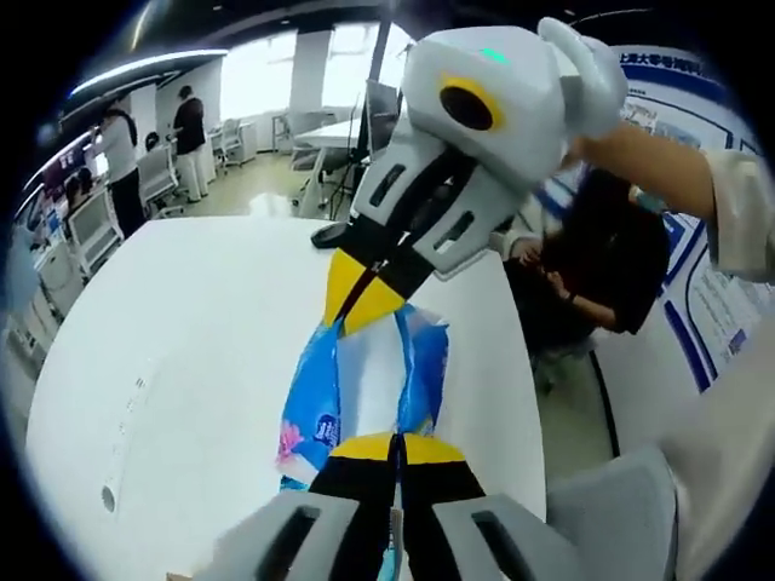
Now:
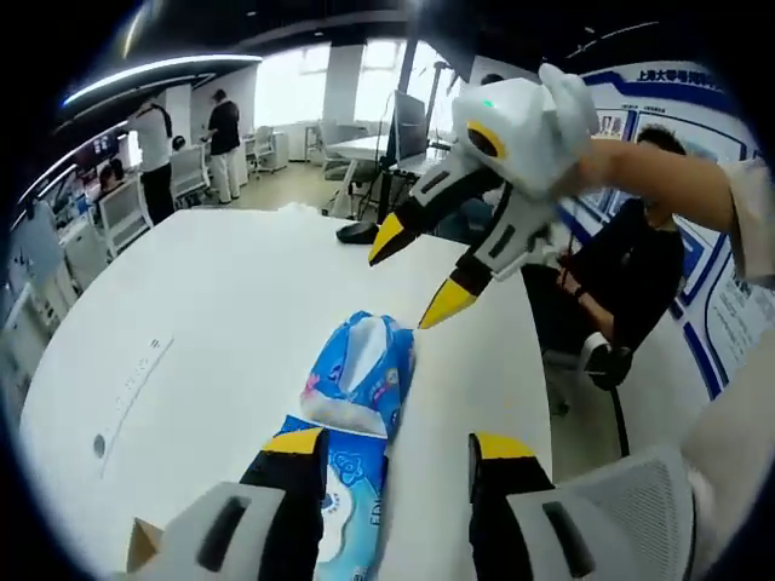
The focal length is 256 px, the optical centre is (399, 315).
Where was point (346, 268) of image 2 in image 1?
[322, 275]
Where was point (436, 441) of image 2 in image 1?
hidden
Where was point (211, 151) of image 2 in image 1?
[177, 151]
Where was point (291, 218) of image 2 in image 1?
[264, 223]
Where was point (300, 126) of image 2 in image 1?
[267, 116]
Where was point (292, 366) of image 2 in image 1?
[283, 393]
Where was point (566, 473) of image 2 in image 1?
[555, 451]
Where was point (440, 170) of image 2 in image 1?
moved
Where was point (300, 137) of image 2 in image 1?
[268, 127]
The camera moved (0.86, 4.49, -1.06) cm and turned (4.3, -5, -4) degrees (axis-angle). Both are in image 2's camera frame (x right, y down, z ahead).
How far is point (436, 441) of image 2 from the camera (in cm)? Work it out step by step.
In image 1: hidden, so can't triangulate
Estimated depth ≈ 25.5 cm
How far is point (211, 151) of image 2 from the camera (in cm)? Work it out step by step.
In image 1: (177, 151)
Lens distortion: too large to triangulate
Estimated depth ≈ 184.9 cm
